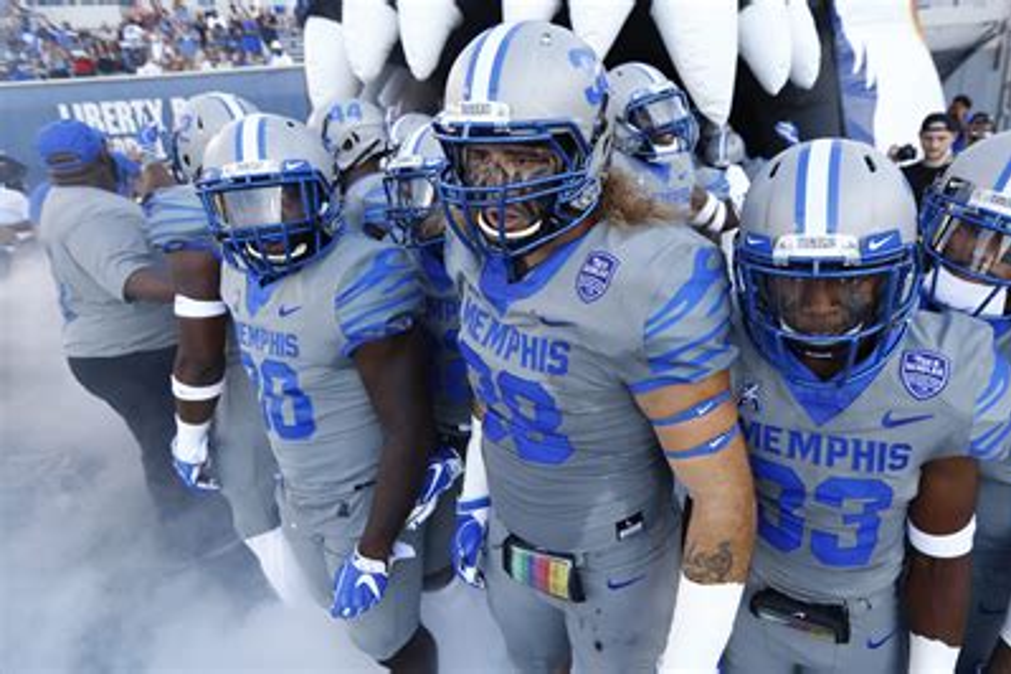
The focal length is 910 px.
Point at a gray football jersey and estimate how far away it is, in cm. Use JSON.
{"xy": [586, 373], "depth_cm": 128.0}
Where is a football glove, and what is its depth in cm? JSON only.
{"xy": [470, 540], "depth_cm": 163.6}
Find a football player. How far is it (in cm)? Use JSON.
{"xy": [211, 345], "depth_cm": 196.8}
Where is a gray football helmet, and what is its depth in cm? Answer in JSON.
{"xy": [827, 259], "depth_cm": 118.1}
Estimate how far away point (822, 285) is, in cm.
121.1
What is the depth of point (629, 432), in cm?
134.8
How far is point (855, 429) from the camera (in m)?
1.252
